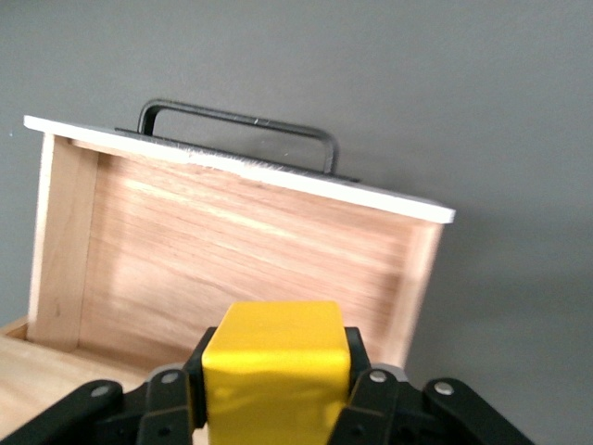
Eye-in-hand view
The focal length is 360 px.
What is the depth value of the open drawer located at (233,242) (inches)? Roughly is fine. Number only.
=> 13
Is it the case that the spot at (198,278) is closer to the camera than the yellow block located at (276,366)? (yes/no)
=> no
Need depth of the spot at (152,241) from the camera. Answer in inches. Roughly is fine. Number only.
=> 14
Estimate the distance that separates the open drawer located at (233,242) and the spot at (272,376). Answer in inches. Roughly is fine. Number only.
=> 9
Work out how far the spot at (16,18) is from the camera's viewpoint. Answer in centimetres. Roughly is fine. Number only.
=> 44
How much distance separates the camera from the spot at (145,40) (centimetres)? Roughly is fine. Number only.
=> 42
